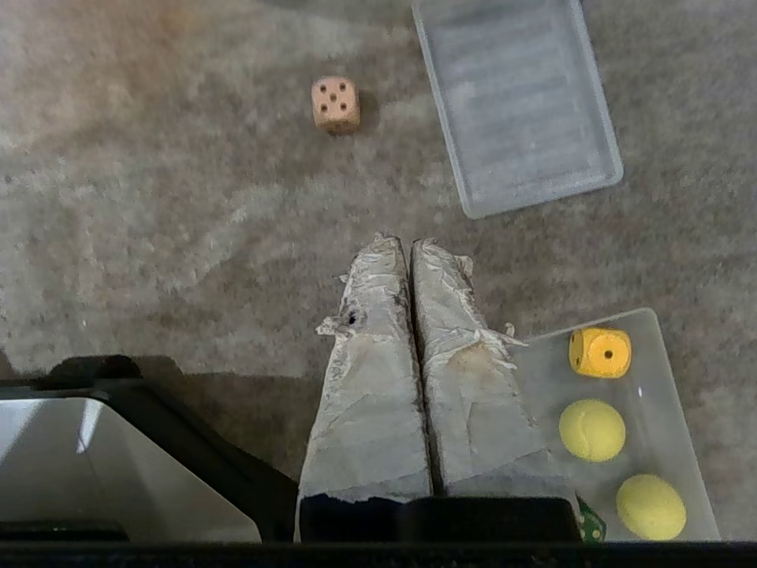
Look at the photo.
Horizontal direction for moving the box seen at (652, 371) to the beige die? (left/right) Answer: left
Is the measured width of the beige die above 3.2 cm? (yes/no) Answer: yes
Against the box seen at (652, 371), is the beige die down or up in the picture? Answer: up
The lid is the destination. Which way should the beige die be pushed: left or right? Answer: right
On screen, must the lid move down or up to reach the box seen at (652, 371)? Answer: down
